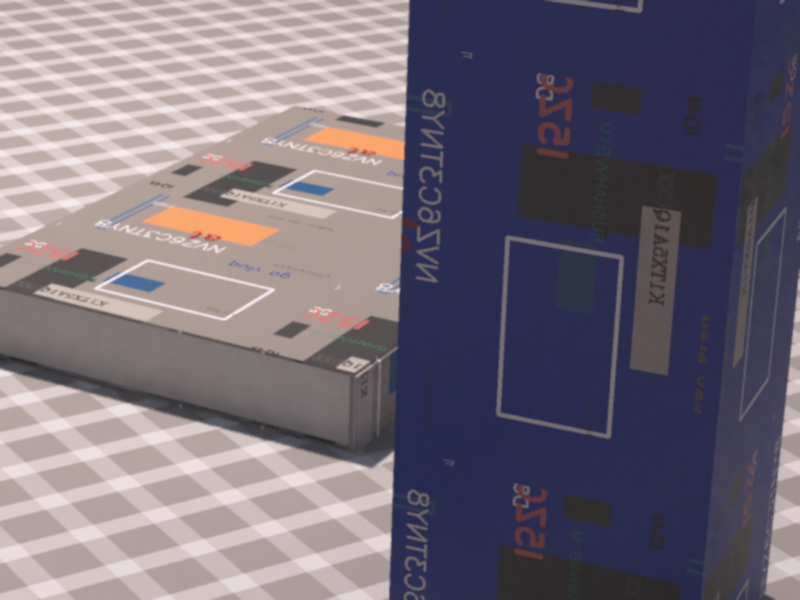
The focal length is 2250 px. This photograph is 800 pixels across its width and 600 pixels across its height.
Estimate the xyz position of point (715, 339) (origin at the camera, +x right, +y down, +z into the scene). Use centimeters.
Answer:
(6.2, 0.8, 44.5)

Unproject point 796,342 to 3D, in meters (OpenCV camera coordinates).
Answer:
(0.120, 0.013, 0.678)

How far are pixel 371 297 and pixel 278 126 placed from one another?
161mm

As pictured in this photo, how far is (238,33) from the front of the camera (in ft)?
3.23

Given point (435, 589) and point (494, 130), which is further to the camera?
point (435, 589)

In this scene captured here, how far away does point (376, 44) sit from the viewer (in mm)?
973

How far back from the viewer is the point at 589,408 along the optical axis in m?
0.46

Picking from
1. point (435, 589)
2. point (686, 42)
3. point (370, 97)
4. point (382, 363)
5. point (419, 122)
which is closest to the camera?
point (686, 42)

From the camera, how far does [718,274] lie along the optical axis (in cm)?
44.0

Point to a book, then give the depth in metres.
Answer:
(231, 282), 0.646 metres

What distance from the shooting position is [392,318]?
2.051 feet

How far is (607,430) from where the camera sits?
46.1cm

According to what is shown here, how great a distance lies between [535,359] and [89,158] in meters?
0.39

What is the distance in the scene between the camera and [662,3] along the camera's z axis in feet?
1.40

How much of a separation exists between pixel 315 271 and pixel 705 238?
0.23 metres

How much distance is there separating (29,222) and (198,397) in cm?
16.0

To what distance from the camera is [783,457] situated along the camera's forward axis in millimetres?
604

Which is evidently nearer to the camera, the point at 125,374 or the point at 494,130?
the point at 494,130
